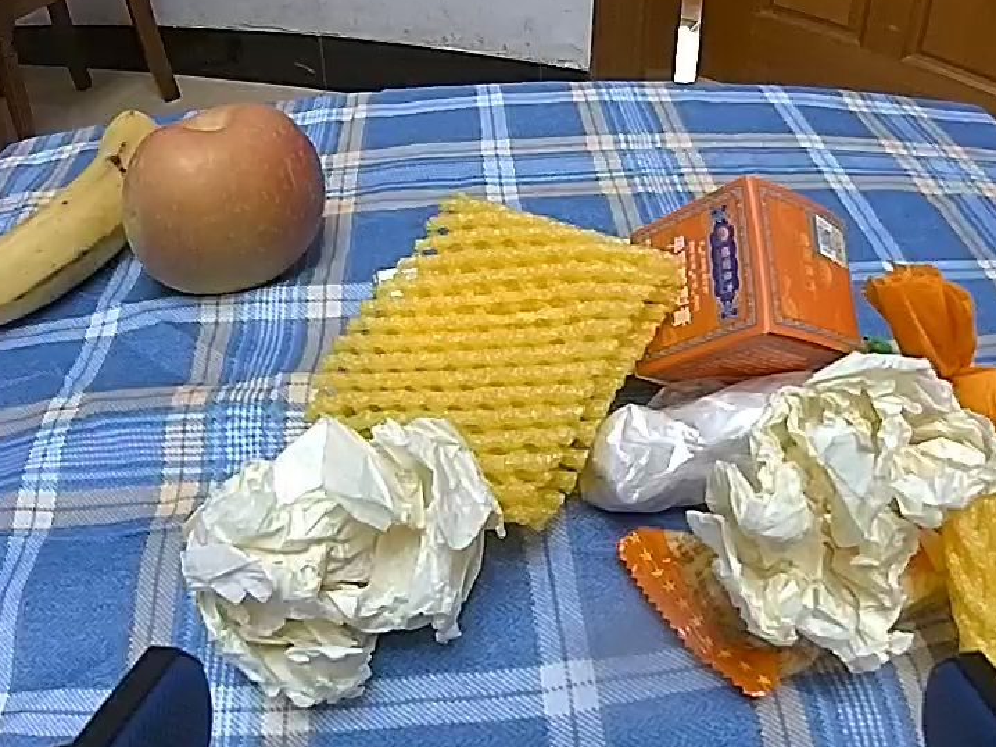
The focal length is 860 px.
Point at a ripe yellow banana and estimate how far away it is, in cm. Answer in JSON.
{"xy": [70, 233], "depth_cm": 27.0}
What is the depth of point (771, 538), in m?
0.158
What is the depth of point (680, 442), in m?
0.208
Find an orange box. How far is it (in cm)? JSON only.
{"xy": [763, 303], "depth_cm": 20.5}
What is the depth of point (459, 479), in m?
0.181
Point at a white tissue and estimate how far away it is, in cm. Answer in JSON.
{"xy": [323, 547], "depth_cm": 16.3}
